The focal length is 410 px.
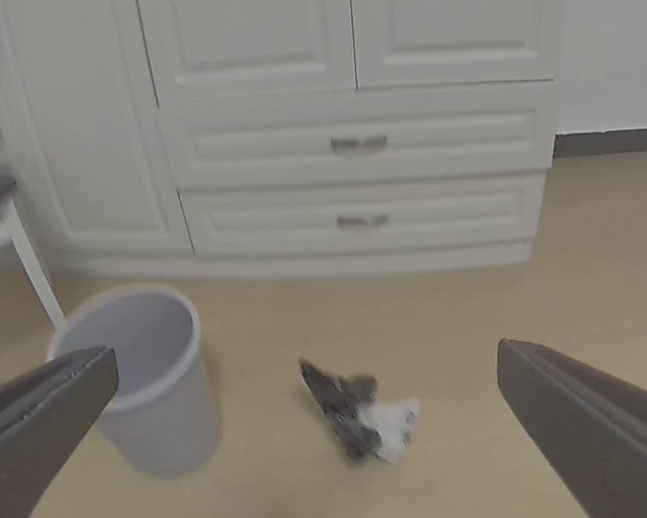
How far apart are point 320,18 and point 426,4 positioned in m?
0.188

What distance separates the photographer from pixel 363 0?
2.004 feet

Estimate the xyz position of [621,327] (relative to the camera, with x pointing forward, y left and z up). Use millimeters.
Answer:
(771, -606, -169)

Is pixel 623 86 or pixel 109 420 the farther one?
pixel 623 86

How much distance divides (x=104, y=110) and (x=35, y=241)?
490mm

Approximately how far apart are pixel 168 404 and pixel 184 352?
17.4 cm

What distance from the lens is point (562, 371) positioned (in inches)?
3.21

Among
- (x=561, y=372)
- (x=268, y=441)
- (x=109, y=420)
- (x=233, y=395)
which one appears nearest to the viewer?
(x=561, y=372)

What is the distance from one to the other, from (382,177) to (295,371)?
406 mm

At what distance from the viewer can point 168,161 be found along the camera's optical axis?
2.688ft

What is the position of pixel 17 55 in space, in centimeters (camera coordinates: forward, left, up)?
(67.3, 66.2, 39.7)

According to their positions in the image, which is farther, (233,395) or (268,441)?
(233,395)

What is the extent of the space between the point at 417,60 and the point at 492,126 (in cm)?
19.7

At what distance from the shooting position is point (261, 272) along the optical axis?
1000 mm

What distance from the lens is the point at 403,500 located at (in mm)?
591

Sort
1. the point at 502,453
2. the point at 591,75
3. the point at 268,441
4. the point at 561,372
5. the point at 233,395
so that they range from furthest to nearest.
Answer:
the point at 591,75, the point at 233,395, the point at 268,441, the point at 502,453, the point at 561,372

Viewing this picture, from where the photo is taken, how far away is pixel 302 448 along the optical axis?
0.674 metres

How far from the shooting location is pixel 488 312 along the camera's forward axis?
86.5 cm

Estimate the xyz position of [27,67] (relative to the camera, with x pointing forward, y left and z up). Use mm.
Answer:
(691, 640, 374)

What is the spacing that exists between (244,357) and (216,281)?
0.255 meters

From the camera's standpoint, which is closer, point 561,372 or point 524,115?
point 561,372

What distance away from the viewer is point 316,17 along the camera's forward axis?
2.069 feet

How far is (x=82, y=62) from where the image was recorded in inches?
27.01
